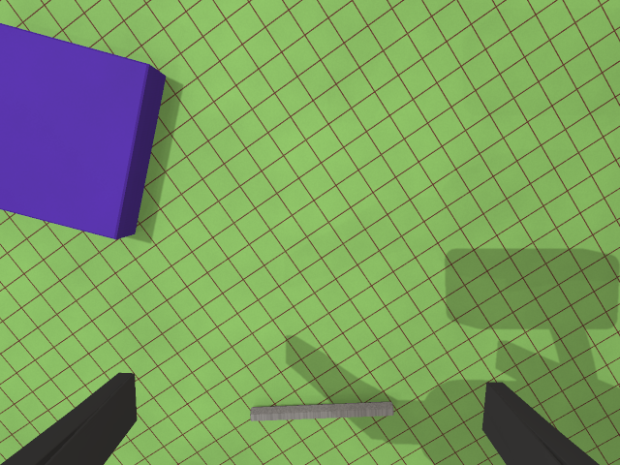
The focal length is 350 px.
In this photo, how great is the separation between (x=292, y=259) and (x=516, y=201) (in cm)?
12.6

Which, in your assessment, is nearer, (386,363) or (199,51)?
(199,51)

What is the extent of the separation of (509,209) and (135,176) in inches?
7.80

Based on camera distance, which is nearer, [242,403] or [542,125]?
[542,125]

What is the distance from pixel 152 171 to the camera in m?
0.191

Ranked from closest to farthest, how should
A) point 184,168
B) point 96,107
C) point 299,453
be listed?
point 96,107 → point 184,168 → point 299,453

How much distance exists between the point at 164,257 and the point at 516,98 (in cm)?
20.8

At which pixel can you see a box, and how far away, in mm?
(75, 132), 169 mm

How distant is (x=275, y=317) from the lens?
202 millimetres

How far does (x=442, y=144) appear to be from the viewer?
0.188 metres

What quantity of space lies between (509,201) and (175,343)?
20.3cm

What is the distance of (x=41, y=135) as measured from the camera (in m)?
0.169

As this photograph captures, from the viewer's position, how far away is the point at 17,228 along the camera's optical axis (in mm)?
197

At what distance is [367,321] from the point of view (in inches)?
7.96

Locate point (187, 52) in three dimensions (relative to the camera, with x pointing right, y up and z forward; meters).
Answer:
(-0.063, 0.093, 0.183)

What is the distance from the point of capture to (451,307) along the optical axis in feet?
0.658

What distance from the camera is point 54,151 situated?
170 millimetres

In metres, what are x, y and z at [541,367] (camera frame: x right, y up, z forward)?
(0.134, -0.078, 0.205)
